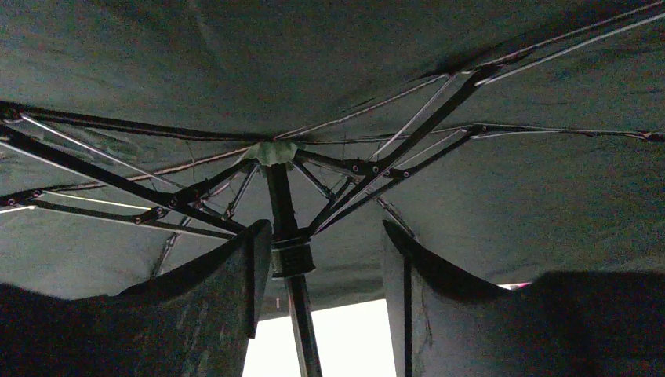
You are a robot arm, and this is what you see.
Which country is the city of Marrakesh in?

Morocco

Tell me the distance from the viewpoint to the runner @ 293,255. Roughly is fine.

Approximately 15 cm.

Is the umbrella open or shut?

Open

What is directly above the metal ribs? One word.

Canopy

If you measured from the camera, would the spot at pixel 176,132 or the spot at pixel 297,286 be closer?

The spot at pixel 297,286.

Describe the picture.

The underside of a dark umbrella is seen from below, with its central shaft and metal ribs, and two dark gripper fingers in the foreground.

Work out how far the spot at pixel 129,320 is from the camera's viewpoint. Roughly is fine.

Approximately 5 cm.

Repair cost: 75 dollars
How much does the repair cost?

The repair costs 75 dollars.

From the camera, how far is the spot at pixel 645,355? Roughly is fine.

Approximately 3 cm.

